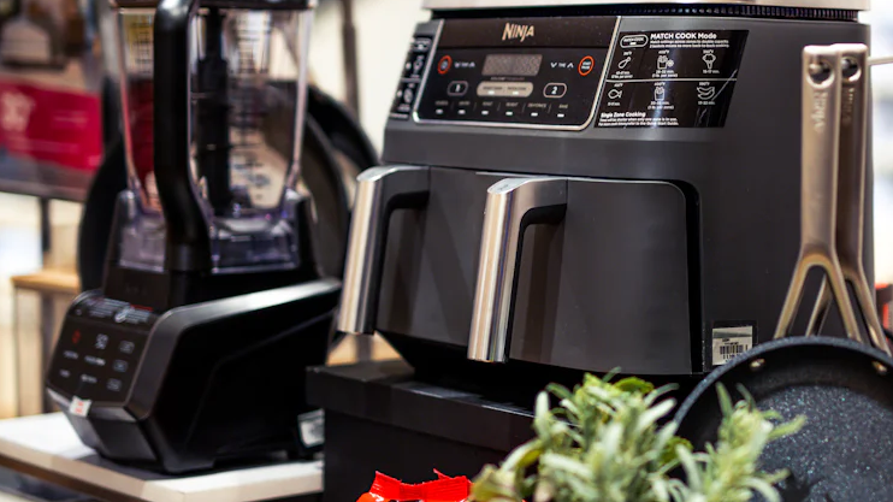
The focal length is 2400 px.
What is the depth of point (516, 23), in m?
1.842
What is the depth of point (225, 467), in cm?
198.1
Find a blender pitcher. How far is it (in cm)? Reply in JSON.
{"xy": [212, 108], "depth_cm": 200.3}
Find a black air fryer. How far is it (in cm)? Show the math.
Pixel: (587, 184)
Endpoints: (346, 305), (865, 41)
Apparent size = √((865 − 346)² + (305 − 41)²) = 582 px
True size ≈ 42.7 cm
Depth = focal length × true size / apparent size = 2400 × 42.7 / 582 = 176.1 cm
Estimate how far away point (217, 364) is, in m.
1.954
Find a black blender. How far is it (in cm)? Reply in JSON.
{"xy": [207, 223], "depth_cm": 198.4}
